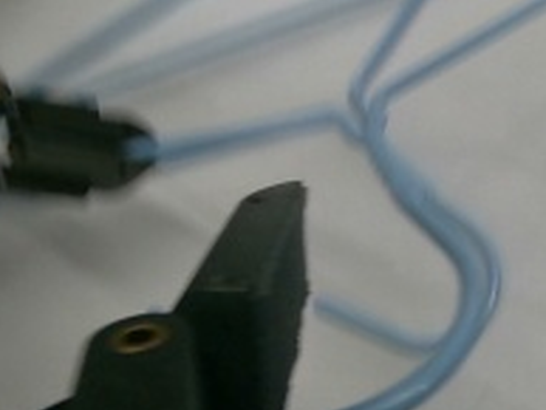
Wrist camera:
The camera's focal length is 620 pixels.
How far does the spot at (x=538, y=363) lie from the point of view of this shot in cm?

18.2 cm

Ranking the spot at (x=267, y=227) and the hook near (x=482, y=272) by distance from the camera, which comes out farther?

The hook near (x=482, y=272)

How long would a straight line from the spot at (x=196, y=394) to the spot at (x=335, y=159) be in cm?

17.6 cm

